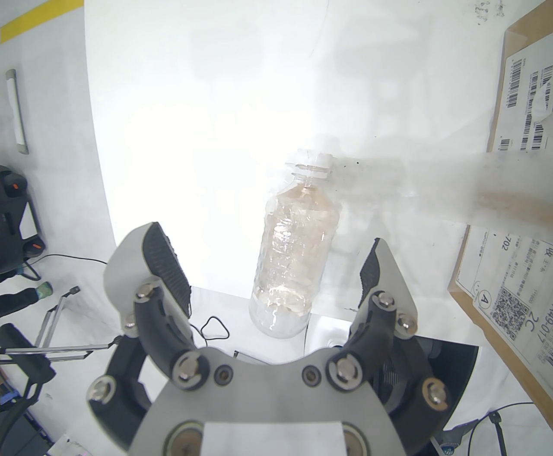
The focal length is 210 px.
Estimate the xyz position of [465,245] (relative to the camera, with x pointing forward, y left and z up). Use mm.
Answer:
(192, -193, -15)

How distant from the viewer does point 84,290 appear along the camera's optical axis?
4.533 ft

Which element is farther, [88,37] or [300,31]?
[88,37]

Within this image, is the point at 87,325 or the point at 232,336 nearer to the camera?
the point at 232,336

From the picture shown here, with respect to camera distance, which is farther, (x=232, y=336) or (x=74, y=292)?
(x=74, y=292)

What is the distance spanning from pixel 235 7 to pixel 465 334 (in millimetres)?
414

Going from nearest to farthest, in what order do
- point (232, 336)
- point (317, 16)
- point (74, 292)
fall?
point (317, 16) < point (232, 336) < point (74, 292)

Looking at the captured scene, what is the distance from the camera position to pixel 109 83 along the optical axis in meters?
0.229

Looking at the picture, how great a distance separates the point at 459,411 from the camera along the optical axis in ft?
1.815

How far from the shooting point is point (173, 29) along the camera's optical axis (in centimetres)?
19.3

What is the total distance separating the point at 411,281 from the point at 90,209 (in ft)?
4.924

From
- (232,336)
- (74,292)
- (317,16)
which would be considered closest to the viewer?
(317,16)

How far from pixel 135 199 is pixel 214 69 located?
0.190 metres

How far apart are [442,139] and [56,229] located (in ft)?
6.202

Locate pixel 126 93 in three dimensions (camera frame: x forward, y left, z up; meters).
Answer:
(0.228, 0.166, 0.160)

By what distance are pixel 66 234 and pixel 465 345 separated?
200.7 centimetres

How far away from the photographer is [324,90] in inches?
7.09

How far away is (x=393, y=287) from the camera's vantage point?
0.101 meters

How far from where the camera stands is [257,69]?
0.188 metres

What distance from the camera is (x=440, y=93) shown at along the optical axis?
0.520 feet

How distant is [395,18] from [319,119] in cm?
9.6

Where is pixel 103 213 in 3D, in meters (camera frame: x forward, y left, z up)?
(1.120, 0.929, 0.092)

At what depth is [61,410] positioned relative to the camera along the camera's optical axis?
227.8 centimetres
